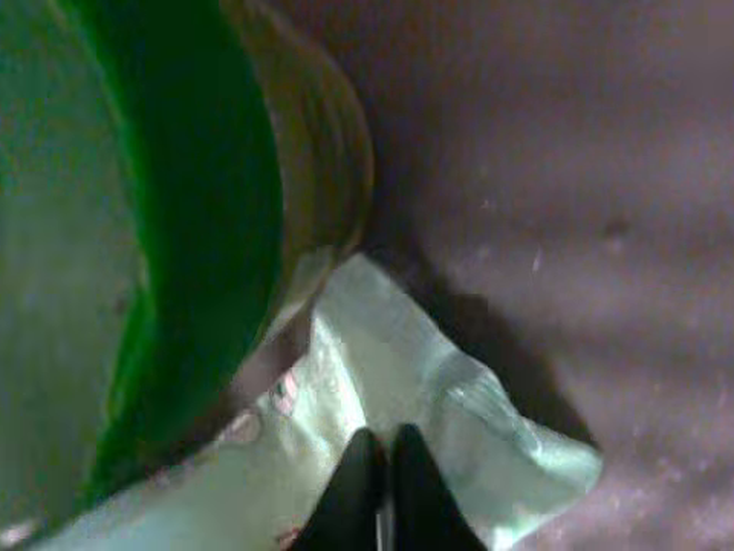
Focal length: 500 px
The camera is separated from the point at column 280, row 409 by 13 cm.
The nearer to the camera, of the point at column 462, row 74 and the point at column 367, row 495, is the point at column 367, row 495.
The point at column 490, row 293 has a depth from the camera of 12 cm.
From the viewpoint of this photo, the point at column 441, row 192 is 11 cm away.
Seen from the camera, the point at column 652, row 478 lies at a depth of 12 cm.
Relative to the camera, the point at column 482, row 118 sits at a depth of 11 cm.
